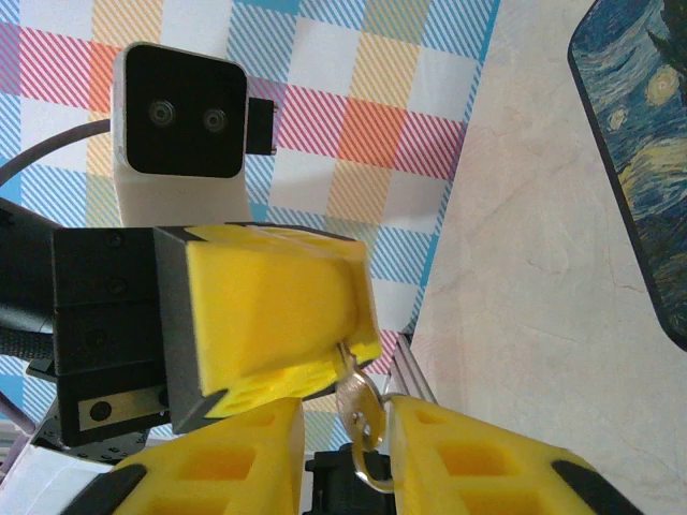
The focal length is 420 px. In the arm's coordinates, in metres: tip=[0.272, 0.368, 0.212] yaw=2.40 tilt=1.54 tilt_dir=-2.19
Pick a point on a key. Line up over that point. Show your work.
Key: pixel (360, 416)
Going straight down, the gripper lands at: (345, 417)
Gap right in the picture ≈ 0.005 m
Gap up in the picture ≈ -0.002 m
Picture right, in the arm's axes = (cos(yaw), sin(yaw)) = (cos(2.40), sin(2.40)) = (-0.737, 0.675)
Picture up, in the arm's axes = (-sin(yaw), cos(yaw)) = (-0.675, -0.737)
Move = gap right · picture right + gap up · picture up = 0.005 · (-0.737, 0.675) + (-0.002) · (-0.675, -0.737) = (-0.002, 0.005) m
Goal = tip + move = (0.272, 0.368) + (-0.002, 0.005) = (0.270, 0.373) m
Distance to move = √((-0.002)² + 0.005²) = 0.005 m
Already lined up (within 0.02 m)? 0.005 < 0.02, so yes
